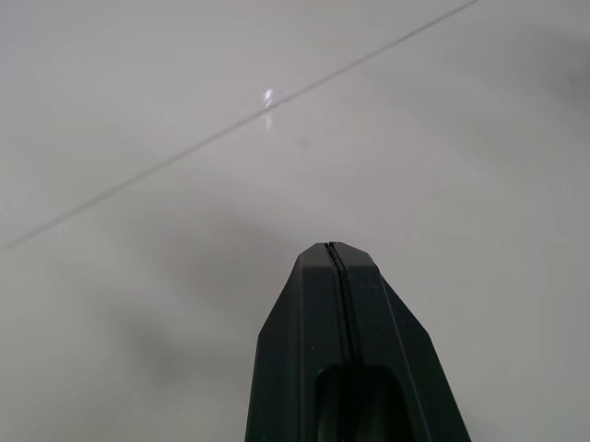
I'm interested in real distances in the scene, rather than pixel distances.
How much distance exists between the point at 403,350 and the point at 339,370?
0.012m

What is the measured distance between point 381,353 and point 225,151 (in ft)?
0.565

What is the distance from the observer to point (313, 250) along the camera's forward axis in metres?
0.088

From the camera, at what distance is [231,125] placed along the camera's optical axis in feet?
0.731

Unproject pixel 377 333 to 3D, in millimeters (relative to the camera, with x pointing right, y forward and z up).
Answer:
(14, 62, -19)

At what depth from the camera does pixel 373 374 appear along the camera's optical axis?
58 millimetres

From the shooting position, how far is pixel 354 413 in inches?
2.39

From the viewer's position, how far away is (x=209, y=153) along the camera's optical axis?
0.210 metres

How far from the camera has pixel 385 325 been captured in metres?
0.063

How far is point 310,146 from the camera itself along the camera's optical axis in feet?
0.699

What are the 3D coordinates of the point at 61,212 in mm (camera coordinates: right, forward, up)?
(-121, 186, 5)

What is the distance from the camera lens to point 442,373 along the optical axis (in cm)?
5.9

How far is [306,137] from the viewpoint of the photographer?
0.218 meters

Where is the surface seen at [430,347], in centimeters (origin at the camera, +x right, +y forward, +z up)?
(2.4, 6.3, -2.2)
